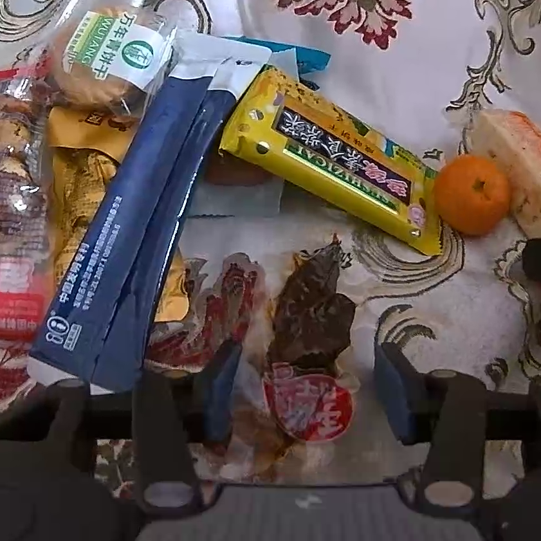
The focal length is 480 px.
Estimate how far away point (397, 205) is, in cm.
20.7
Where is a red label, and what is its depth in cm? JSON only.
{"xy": [311, 406], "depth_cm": 13.7}
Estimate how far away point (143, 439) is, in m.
0.072
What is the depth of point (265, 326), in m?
0.160
